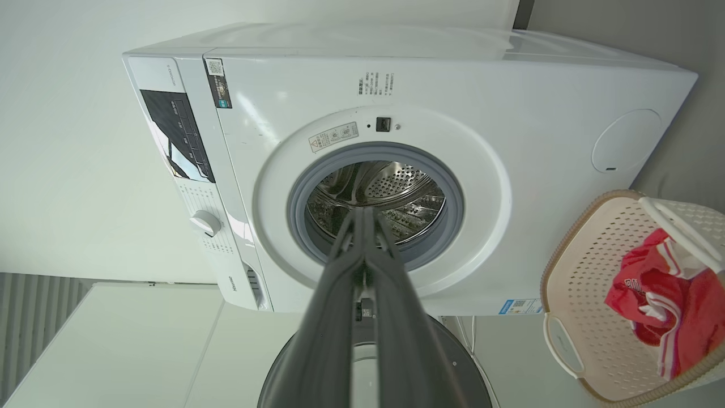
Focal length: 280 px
Figure out whether the point at (620, 49) or the point at (319, 48) is nearer the camera.
=> The point at (319, 48).
In this picture, how far from the camera is the point at (619, 194)? Use cm. No need to be exact. Don't use digits.
=> Thirty-eight centimetres.
Estimate depth: the point at (659, 289). Use cm. No need to be exact. Don't use digits.
=> Thirty-five centimetres.
